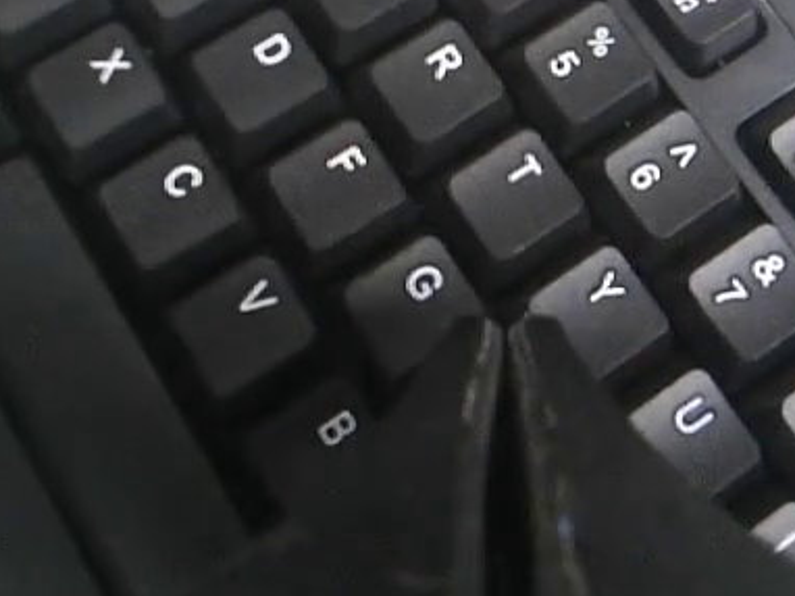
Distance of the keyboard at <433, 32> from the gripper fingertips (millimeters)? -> 55 mm
